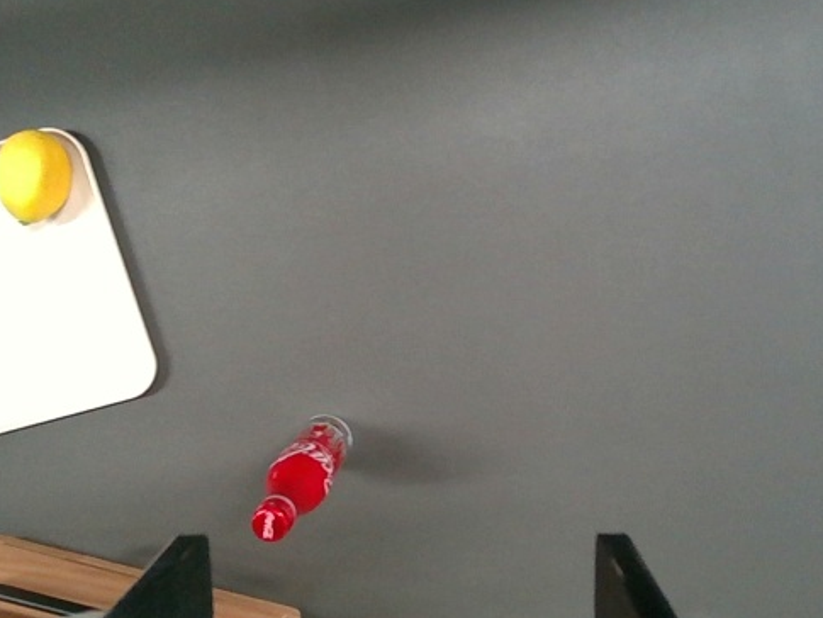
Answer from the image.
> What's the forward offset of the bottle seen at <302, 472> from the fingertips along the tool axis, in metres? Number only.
0.345
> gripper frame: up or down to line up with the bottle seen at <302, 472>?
down
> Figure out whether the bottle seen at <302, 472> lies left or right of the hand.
left
